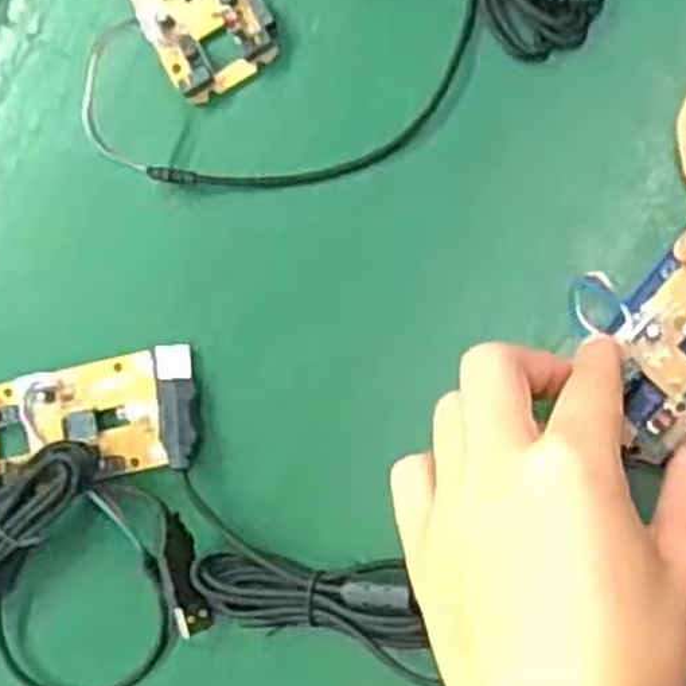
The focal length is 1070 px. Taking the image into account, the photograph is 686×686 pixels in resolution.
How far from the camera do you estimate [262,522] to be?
40.8 centimetres

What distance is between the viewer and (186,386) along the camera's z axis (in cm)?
41.8

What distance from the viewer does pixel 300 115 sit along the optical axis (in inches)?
16.83

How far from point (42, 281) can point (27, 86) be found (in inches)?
3.18

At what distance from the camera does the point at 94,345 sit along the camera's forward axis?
44.9 cm

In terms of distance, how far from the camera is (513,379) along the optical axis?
1.085ft

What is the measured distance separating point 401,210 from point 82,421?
14.9 centimetres

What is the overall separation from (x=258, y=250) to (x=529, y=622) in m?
0.197

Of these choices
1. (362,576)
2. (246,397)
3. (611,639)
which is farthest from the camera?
(246,397)

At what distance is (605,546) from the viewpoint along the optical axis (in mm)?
282

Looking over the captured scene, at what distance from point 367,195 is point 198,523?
14.0cm

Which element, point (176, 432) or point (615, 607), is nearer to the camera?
point (615, 607)

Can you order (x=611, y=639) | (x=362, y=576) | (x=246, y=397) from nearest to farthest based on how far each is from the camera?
(x=611, y=639) < (x=362, y=576) < (x=246, y=397)

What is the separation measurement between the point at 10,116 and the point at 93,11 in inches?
2.16

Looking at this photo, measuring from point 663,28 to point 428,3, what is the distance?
0.289 ft

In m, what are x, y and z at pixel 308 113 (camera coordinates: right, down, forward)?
(-0.012, -0.087, 0.427)

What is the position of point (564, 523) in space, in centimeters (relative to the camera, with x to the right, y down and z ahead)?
(6.1, 5.0, 28.8)

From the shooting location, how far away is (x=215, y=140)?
43.7cm

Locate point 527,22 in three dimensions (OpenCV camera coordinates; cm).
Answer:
(6.8, -11.6, 39.8)

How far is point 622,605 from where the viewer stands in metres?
0.278

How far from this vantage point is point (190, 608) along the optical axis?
40.3 centimetres

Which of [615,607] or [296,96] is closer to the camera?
[615,607]

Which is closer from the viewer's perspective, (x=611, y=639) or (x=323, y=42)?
(x=611, y=639)
